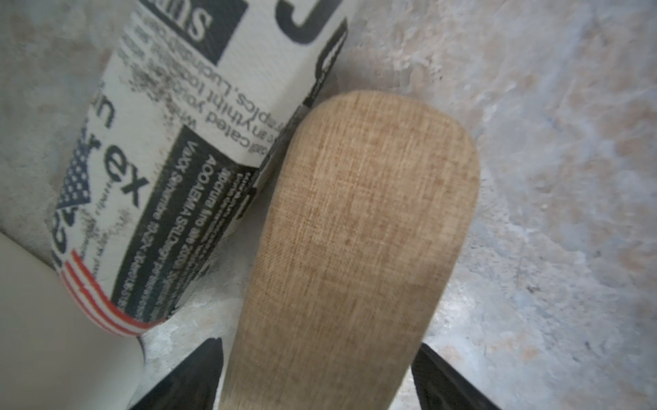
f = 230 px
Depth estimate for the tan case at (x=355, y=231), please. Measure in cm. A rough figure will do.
Maybe 6cm.
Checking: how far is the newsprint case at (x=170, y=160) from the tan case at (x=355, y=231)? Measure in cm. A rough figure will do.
My estimate is 6cm.
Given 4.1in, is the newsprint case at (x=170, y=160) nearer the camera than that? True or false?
true
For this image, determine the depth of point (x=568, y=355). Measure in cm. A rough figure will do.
About 10cm from the camera.
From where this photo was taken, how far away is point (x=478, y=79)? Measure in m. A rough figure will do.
Somewhere near 0.08m.
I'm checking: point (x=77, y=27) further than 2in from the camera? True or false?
true
